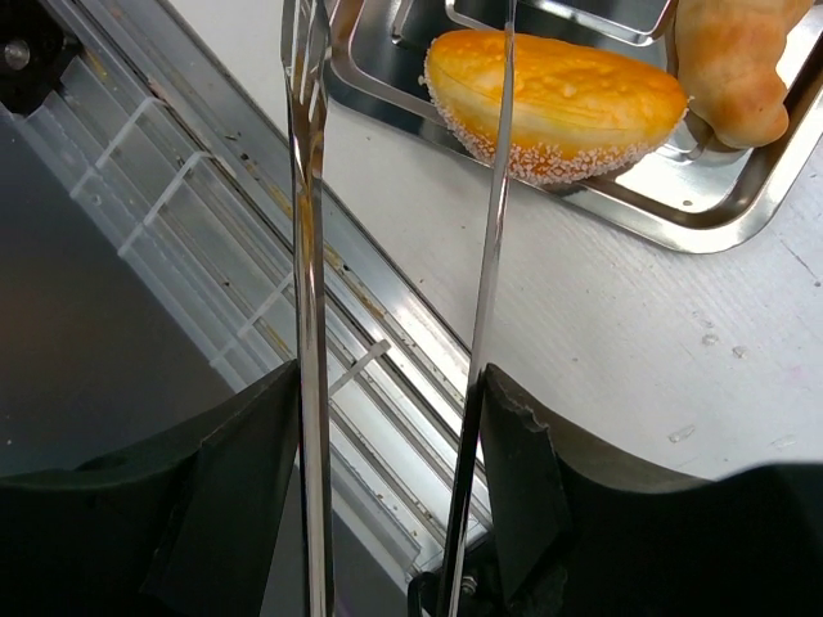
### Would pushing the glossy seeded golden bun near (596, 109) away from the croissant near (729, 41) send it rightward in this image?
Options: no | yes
no

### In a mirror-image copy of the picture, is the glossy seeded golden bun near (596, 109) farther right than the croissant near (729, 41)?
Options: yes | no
yes

